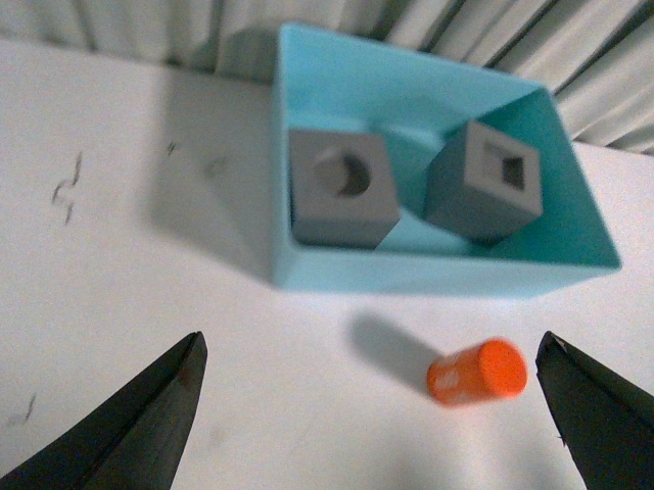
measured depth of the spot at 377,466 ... 33.3 cm
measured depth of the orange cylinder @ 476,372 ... 31.0 cm
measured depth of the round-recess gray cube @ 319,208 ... 32.3 cm
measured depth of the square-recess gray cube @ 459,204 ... 41.1 cm
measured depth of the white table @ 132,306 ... 33.0 cm
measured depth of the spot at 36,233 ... 33.2 cm
